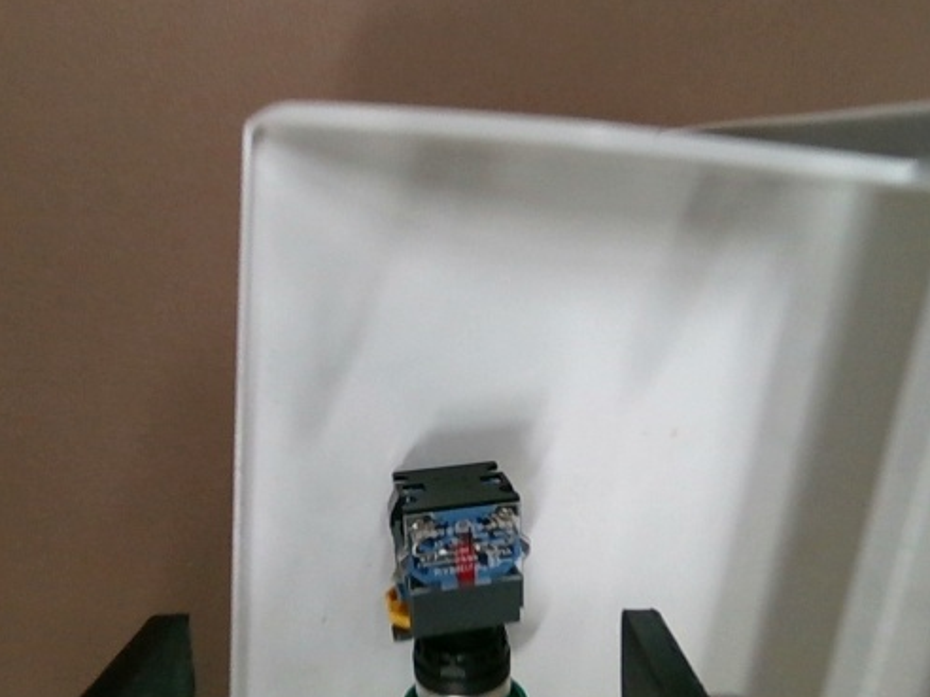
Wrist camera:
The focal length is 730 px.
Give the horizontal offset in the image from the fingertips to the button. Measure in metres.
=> Right by 0.013 meters.
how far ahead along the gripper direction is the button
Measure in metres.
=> About 0.026 meters.
